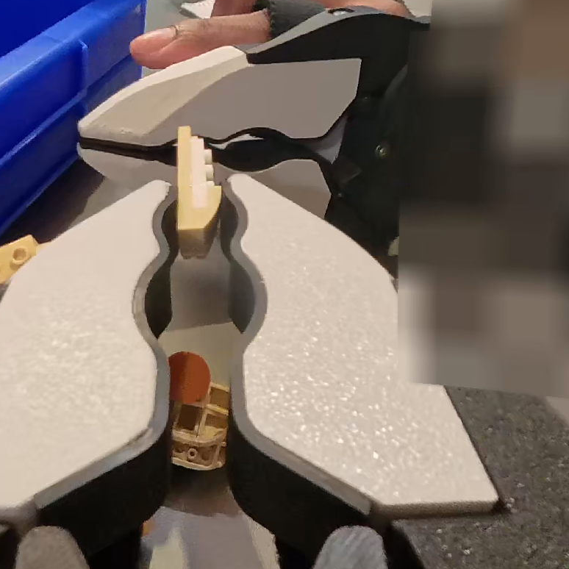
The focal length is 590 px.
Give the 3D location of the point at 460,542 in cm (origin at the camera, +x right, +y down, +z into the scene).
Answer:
(1.7, 2.6, 6.6)

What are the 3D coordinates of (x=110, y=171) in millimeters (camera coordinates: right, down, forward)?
(-57, -37, 182)

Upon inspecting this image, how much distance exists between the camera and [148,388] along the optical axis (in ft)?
0.252

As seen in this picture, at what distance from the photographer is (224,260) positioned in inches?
10.11

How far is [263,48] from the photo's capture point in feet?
0.581

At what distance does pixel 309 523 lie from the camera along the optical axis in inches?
2.89

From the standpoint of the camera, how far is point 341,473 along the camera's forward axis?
70mm

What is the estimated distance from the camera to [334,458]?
0.236 ft

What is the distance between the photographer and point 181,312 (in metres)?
0.231

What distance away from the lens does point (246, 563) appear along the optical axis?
0.174m

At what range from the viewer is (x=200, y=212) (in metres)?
0.129
